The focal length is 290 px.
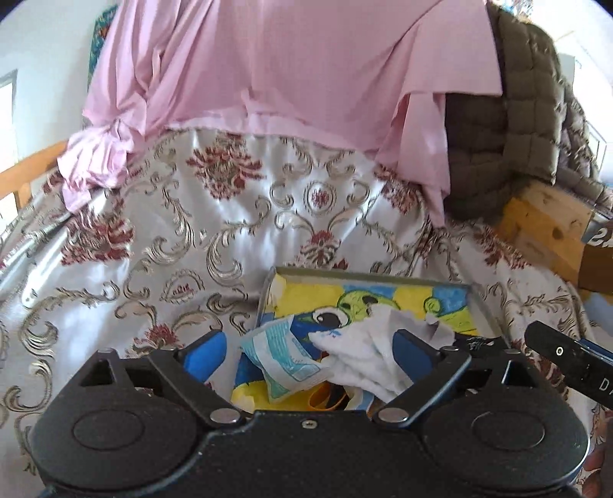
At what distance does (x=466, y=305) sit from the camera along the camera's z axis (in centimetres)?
45.0

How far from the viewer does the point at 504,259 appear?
1.517ft

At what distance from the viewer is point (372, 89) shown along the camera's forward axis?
773 millimetres

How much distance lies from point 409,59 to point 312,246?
61.7 cm

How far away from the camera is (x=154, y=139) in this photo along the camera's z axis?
575mm

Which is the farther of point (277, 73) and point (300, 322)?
point (277, 73)

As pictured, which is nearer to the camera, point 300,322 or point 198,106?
point 300,322

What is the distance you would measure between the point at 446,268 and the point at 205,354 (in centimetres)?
54.9

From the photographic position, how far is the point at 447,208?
670 millimetres

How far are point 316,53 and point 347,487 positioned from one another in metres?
0.954

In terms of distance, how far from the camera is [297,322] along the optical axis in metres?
0.398

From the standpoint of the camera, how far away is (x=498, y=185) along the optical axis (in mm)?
574

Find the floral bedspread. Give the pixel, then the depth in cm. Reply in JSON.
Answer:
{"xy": [192, 215], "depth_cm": 44.9}

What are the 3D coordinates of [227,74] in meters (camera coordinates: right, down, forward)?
(-0.244, -0.562, 0.688)

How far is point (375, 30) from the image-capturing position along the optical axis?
26.64 inches

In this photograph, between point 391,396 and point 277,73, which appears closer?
point 391,396

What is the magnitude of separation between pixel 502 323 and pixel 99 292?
1.988 ft

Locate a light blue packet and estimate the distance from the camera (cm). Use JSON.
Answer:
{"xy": [286, 362], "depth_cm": 27.2}

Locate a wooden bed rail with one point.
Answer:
(31,169)

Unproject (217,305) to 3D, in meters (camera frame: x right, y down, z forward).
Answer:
(-0.130, 0.058, 0.388)

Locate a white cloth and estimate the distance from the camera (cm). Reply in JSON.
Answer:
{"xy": [368, 360], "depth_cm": 25.4}

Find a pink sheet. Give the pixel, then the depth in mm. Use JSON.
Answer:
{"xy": [268, 65], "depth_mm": 697}
